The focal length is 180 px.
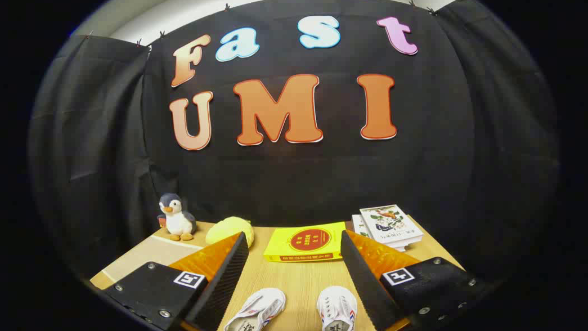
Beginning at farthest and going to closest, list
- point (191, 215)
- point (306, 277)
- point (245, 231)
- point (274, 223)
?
point (274, 223), point (191, 215), point (245, 231), point (306, 277)

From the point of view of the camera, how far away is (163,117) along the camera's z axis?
829 mm

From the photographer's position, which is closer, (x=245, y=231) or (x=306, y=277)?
(x=306, y=277)

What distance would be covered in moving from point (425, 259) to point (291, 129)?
72.0cm

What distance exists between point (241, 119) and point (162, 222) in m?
0.62

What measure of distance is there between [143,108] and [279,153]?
3.227 ft

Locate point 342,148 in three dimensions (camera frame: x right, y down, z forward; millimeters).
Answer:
(192, -76, 701)

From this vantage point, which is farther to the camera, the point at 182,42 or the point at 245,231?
the point at 182,42

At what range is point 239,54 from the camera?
666 millimetres

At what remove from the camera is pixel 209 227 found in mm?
756

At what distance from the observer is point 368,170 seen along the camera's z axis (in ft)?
2.32

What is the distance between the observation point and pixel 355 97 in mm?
648

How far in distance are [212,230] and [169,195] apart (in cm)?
26.2

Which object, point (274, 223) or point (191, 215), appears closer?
point (191, 215)

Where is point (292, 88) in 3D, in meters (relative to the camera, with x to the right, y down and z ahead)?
(-0.006, -0.346, 0.662)

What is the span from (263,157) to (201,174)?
1.167 ft

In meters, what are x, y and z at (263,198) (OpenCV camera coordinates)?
(-0.136, 0.170, 0.793)

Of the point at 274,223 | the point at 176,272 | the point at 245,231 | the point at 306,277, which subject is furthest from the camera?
the point at 274,223

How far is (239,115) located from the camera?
719mm

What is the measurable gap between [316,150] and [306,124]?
0.391 ft

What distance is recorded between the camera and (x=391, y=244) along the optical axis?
413 mm

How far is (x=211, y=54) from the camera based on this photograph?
68.9cm

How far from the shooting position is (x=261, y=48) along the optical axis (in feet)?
2.12
